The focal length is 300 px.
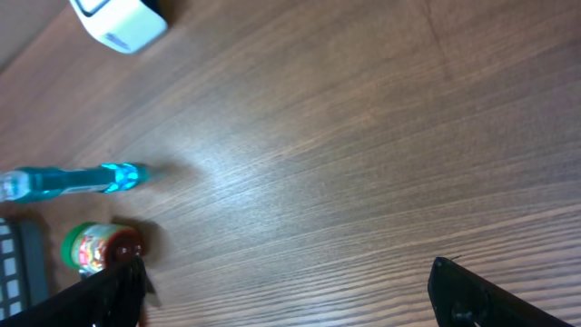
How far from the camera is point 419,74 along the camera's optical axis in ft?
0.88

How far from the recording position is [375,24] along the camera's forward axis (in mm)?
284

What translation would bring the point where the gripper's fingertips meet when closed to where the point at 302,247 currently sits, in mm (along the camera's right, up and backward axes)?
(17, -57, -225)

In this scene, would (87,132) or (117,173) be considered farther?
(87,132)

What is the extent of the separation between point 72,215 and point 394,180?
51.5 cm

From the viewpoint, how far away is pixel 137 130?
0.42 metres

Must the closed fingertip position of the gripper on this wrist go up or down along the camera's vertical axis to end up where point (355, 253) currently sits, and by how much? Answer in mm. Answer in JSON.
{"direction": "down", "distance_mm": 57}

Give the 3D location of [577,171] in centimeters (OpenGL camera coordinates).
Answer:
(22.4, -0.6, -22.5)

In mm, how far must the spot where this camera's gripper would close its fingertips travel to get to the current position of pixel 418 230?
217

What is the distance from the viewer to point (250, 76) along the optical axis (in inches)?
13.51

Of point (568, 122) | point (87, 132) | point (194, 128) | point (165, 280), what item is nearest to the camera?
point (568, 122)

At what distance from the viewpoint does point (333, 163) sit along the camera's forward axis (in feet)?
1.00

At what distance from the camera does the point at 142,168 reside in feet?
1.38

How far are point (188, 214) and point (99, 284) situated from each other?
1.070 ft

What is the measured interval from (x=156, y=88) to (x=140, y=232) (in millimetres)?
207

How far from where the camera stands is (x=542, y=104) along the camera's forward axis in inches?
9.16

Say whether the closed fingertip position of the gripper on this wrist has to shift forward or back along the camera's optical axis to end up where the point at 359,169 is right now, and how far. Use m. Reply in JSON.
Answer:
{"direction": "forward", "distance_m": 0.198}

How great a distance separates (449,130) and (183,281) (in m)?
0.36

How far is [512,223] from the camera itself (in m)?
0.24

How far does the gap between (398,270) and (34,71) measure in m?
0.68

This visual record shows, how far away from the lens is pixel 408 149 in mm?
274

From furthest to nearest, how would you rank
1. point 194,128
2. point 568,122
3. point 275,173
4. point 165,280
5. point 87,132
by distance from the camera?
point 87,132 > point 165,280 > point 194,128 > point 275,173 > point 568,122

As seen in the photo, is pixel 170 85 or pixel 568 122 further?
pixel 170 85

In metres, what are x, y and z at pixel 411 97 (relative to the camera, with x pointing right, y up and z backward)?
(0.115, 0.061, -0.272)

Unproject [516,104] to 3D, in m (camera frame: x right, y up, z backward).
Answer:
(0.188, 0.048, -0.240)

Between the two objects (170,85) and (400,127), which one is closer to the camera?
(400,127)

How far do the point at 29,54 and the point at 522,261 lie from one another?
2.570 ft
